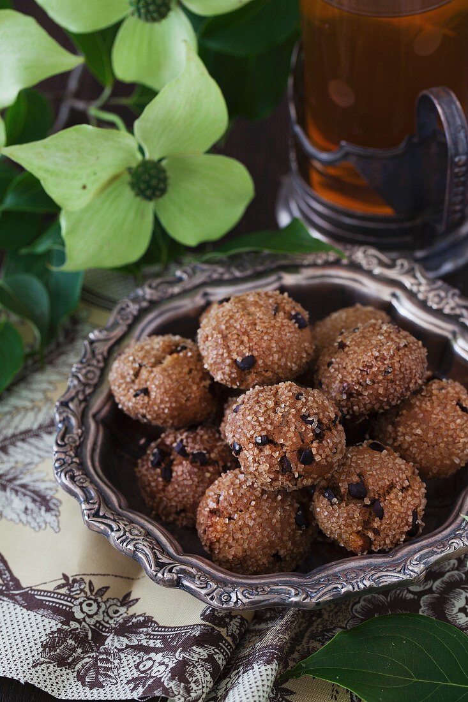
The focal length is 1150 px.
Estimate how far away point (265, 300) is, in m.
0.395
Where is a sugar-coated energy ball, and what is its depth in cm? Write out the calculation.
Pixel: (254, 526)
Opposite edges: (198, 510), (311, 541)
Size in pixels = √((311 − 198)² + (541 − 510)²) = 117 px
Physical size ≈ 3.7 cm
Depth = focal length × physical size / size in pixels = 1150 × 3.7 / 117 = 36.4 cm
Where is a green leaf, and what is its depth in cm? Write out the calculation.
Pixel: (275, 243)
Opposite edges: (203, 255), (341, 251)
Size in pixels = √((341 − 203)² + (255 − 251)²) = 138 px
Physical size ≈ 5.5 cm
Depth = focal length × physical size / size in pixels = 1150 × 5.5 / 138 = 45.8 cm
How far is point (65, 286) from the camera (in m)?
0.480
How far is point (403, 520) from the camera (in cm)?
36.1
